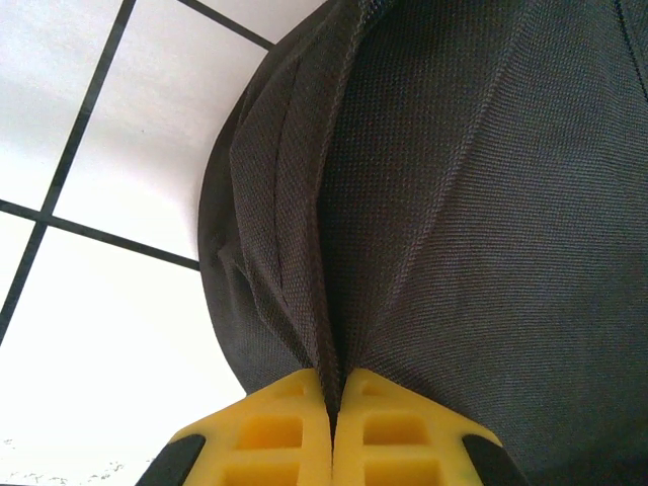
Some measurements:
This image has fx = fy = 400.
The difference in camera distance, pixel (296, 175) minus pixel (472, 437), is 2.3 cm.
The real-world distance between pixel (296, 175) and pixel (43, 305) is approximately 12.3 cm.
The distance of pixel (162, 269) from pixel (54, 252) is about 3.9 cm.
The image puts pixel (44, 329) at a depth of 14.9 cm.
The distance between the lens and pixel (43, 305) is 14.9 cm.
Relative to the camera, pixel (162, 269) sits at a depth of 16.4 cm.
